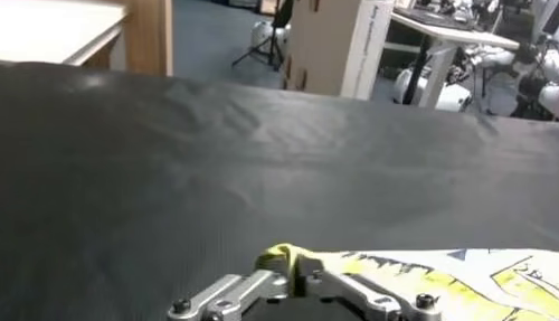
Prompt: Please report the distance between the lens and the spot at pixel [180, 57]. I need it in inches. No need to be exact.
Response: Around 127in.

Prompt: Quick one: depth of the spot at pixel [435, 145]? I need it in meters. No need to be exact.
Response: Close to 0.45m.

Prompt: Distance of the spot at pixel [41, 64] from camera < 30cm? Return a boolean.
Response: False

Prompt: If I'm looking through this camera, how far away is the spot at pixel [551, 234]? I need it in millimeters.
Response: The depth is 329mm.

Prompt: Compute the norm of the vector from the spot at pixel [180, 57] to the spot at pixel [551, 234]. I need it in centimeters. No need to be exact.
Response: Looks like 324cm.

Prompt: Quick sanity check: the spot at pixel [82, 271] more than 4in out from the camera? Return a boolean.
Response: True

